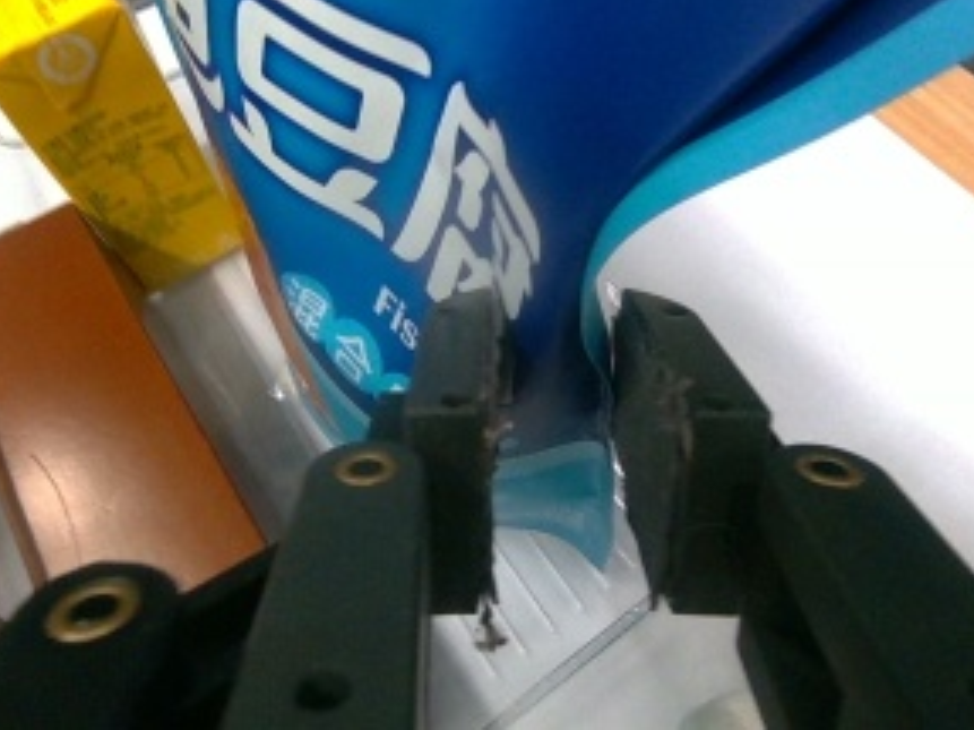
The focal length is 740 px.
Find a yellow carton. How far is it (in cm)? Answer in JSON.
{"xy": [39, 22], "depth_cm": 18.5}
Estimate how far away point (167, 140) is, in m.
0.227
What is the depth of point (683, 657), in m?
0.209
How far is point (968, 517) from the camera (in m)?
0.225
